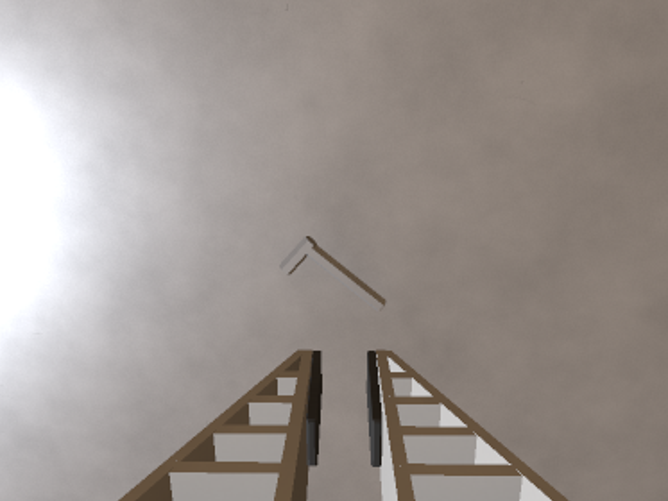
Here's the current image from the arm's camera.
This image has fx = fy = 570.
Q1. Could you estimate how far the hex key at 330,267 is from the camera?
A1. About 282 millimeters.

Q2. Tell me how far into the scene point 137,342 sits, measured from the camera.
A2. About 312 millimeters.

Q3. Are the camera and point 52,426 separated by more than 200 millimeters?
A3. Yep.

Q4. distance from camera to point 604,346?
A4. About 298 millimeters.

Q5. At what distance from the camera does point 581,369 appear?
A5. About 304 millimeters.

